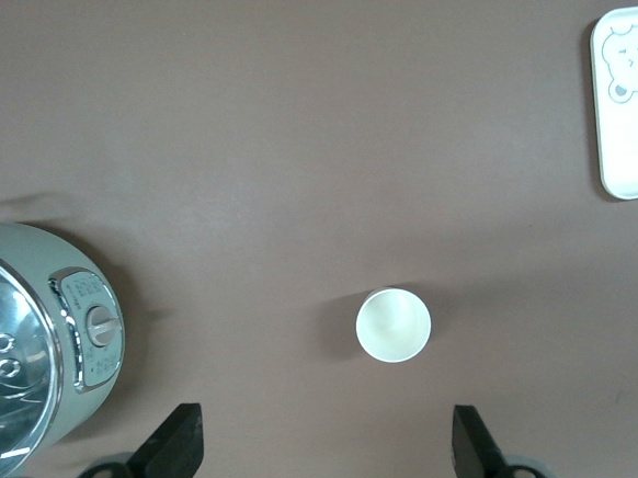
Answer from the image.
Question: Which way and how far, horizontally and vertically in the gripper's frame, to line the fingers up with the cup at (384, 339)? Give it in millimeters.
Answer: The gripper should go 43 millimeters right and 44 millimeters down.

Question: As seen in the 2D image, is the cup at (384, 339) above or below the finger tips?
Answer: The cup at (384, 339) appears above the finger tips in the 2D image.

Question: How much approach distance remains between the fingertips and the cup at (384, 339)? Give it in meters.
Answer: 0.306 meters.

